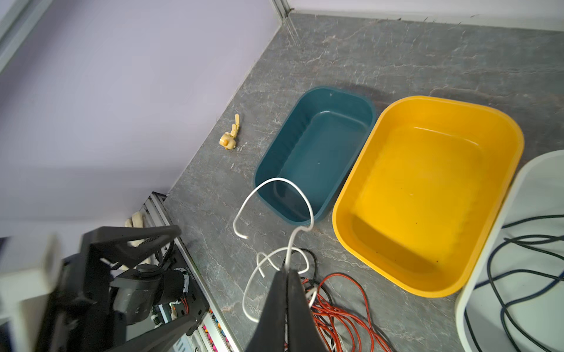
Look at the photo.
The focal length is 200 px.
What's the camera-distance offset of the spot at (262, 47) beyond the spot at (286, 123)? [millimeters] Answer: Approx. 281mm
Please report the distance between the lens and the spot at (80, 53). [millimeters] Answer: Approx. 415mm
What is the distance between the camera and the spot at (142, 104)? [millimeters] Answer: Approx. 524mm
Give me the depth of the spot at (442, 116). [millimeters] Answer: Approx. 299mm
